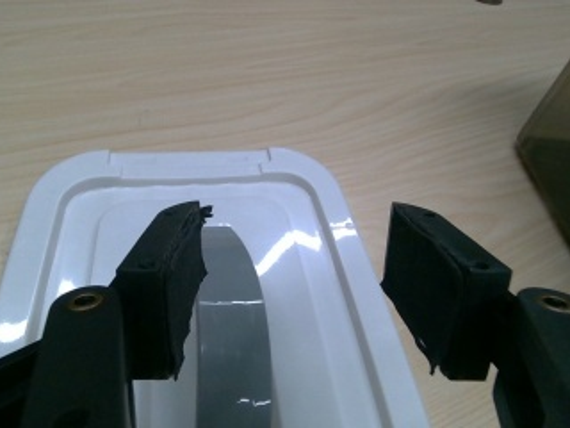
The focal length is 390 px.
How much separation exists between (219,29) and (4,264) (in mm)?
258

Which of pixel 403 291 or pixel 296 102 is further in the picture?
pixel 296 102

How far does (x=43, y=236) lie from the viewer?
0.178 metres

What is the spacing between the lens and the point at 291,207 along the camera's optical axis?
223mm

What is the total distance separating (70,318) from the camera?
0.061 metres

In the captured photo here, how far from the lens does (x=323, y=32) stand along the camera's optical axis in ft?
1.194

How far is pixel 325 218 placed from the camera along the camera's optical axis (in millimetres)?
213

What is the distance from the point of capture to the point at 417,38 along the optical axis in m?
0.388

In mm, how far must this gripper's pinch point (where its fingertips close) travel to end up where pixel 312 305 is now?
86

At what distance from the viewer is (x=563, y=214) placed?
0.249 m

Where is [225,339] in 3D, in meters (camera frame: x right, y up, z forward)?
(-0.020, -0.041, 0.126)

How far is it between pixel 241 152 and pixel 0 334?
0.150m

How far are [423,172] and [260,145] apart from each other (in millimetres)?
111

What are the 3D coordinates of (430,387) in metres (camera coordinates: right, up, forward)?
(0.065, -0.078, 0.177)

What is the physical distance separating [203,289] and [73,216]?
106mm

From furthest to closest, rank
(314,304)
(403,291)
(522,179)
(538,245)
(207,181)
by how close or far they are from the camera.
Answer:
(522,179) → (538,245) → (207,181) → (314,304) → (403,291)

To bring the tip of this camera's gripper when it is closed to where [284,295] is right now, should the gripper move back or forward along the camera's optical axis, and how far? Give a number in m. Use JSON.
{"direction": "forward", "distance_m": 0.078}

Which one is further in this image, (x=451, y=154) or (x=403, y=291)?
(x=451, y=154)

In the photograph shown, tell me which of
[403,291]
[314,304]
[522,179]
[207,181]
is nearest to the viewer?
[403,291]

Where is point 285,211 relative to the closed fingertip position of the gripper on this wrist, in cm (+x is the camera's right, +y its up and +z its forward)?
(-0.3, 0.9, 10.8)

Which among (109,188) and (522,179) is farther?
(522,179)

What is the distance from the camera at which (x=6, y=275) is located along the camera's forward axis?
16.4cm

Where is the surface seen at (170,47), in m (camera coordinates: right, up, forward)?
(-0.093, 0.135, 0.308)

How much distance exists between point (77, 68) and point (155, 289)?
0.889 feet

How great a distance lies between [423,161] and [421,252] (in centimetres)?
20.0

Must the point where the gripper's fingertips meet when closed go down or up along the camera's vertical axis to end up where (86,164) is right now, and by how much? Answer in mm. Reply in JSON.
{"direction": "up", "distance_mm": 35}

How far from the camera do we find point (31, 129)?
230mm
